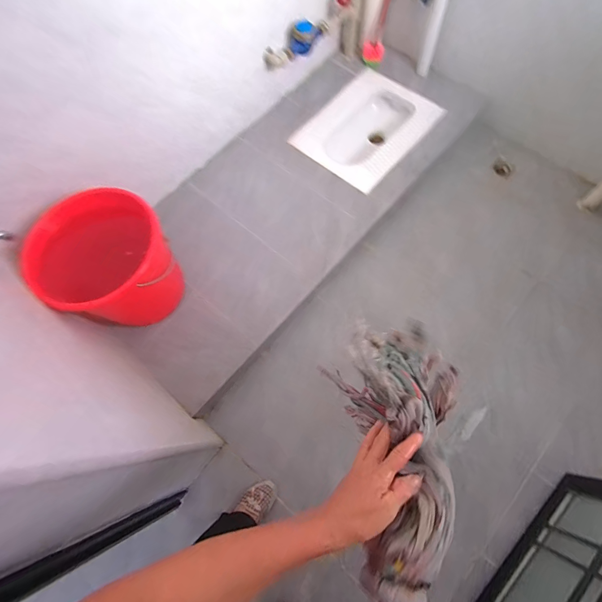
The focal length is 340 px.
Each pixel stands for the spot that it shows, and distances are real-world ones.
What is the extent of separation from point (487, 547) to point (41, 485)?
1240 mm

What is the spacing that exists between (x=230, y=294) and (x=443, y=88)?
1.421m

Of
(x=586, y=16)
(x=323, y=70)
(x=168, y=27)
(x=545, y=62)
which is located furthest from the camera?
(x=323, y=70)

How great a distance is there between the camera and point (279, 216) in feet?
4.366

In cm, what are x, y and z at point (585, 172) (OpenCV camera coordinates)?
(118.7, -53.6, 142.5)

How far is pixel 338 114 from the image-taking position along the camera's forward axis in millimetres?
1595

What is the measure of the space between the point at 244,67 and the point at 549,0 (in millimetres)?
1132

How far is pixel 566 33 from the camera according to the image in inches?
49.64

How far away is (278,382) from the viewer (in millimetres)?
1225

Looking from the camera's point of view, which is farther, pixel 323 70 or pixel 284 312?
pixel 323 70

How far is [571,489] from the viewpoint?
3.431 feet

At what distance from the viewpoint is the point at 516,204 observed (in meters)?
1.481

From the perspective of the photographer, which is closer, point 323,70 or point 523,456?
point 523,456

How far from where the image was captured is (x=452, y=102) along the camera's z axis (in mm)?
1647

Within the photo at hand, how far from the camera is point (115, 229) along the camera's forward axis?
0.984m

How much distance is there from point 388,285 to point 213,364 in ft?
2.354

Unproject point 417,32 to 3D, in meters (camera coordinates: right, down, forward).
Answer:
(0.522, -1.205, 1.531)

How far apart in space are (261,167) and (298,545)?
1.333 meters

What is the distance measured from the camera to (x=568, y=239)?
141.8 cm

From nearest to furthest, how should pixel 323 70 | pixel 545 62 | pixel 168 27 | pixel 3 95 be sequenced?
pixel 3 95
pixel 168 27
pixel 545 62
pixel 323 70

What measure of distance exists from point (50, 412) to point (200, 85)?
1.209 meters

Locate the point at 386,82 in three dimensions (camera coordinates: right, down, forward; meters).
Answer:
(0.396, -1.018, 1.590)

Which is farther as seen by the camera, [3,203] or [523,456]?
[523,456]
